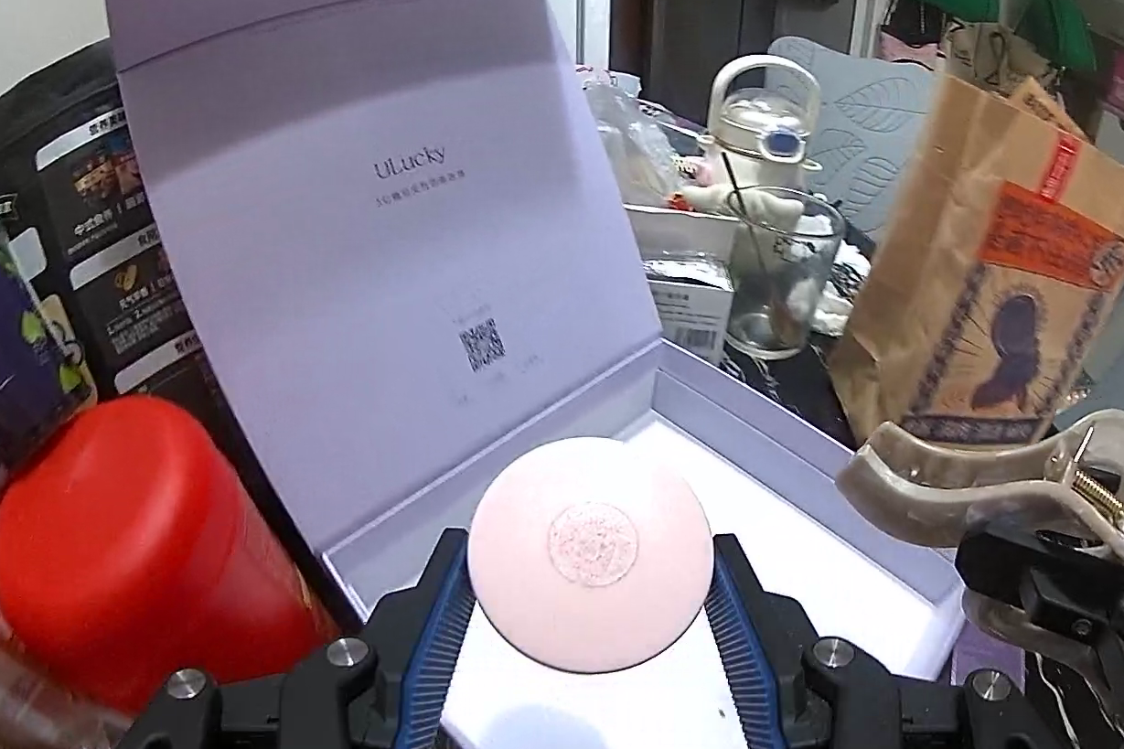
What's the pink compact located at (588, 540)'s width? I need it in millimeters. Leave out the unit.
48
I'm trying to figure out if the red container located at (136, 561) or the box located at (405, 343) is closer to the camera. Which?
red container
